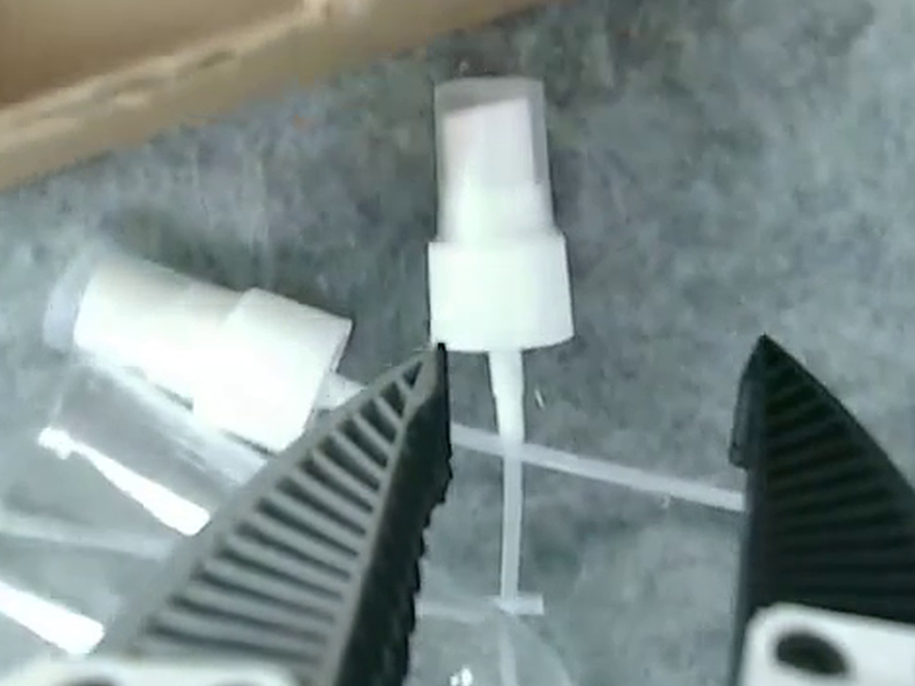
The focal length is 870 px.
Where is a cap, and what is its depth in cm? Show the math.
Position in the image: (501, 293)
Edge pixels: (490, 80), (503, 349)
Apparent span = √((503 - 490)² + (349 - 80)²) = 269 px
True span ≈ 4.3 cm
Distance = focal length × true span / apparent span = 870 × 4.3 / 269 = 13.9 cm
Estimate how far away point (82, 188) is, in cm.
14.4
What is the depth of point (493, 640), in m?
0.153
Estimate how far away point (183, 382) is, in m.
0.137
